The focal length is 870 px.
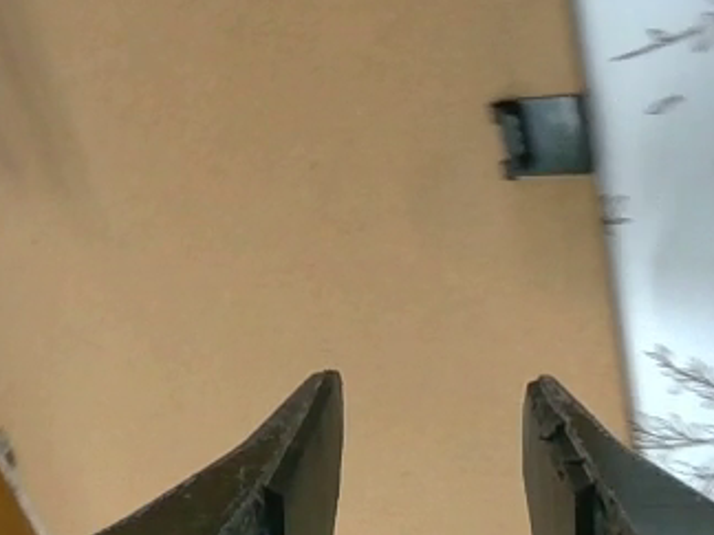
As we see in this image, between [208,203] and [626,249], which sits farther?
[208,203]

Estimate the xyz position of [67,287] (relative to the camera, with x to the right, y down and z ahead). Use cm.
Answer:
(-9.4, 0.7, 29.3)

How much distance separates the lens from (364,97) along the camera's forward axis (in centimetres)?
17.9

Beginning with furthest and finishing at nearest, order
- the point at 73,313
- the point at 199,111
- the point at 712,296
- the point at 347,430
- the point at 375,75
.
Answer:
1. the point at 73,313
2. the point at 347,430
3. the point at 199,111
4. the point at 375,75
5. the point at 712,296

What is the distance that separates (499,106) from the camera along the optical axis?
160 mm

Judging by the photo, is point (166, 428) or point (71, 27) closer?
point (71, 27)

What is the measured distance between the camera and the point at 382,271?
0.657ft

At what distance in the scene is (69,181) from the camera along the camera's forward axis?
0.262 m

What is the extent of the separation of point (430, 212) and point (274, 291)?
0.061 meters

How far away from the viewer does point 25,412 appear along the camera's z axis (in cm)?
36.5

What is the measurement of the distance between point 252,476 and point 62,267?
0.207 m

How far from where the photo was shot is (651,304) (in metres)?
0.160

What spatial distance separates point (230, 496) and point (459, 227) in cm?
9.9

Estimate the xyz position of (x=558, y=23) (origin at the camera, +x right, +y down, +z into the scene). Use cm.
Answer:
(3.4, -4.2, 14.6)

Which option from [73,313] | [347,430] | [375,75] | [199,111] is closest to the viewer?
[375,75]

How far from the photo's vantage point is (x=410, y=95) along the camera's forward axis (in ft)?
0.564

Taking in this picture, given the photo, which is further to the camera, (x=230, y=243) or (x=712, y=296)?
(x=230, y=243)

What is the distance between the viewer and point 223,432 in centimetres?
27.9

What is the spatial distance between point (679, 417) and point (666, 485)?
0.083 meters

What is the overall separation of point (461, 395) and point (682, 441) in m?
0.054

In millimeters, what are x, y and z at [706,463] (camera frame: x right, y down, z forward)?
(72, 40, 170)

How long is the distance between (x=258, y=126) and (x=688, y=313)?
0.341 ft

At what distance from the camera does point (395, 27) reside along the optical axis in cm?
16.6
